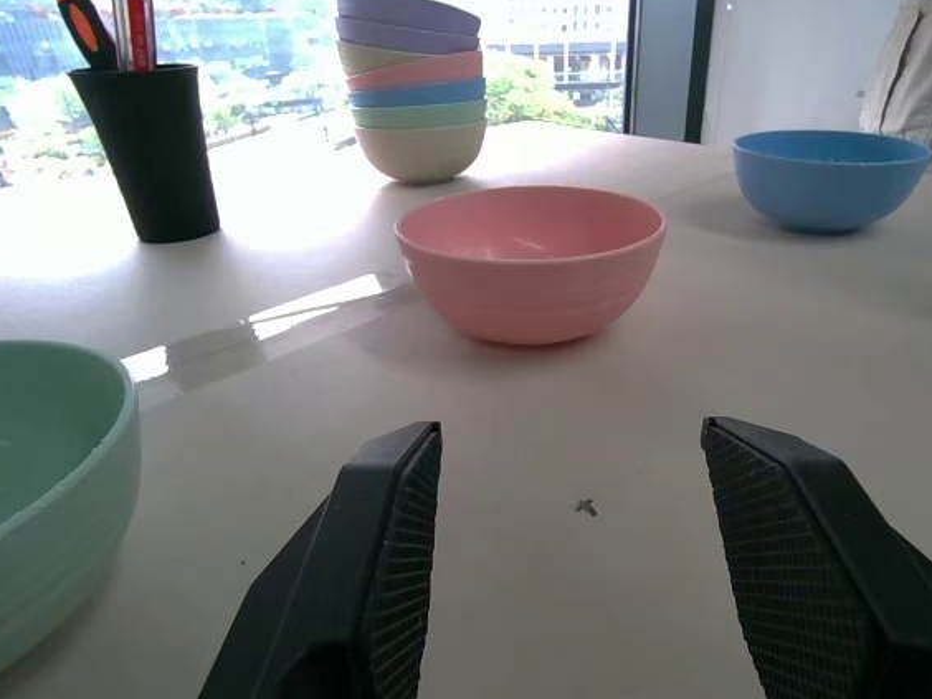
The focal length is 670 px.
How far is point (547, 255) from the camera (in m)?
0.392
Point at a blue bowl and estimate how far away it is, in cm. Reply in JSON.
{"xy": [460, 91], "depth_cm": 56.7}
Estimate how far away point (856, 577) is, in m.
0.063
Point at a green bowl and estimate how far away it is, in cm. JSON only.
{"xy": [78, 385], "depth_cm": 19.8}
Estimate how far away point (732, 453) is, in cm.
9.4
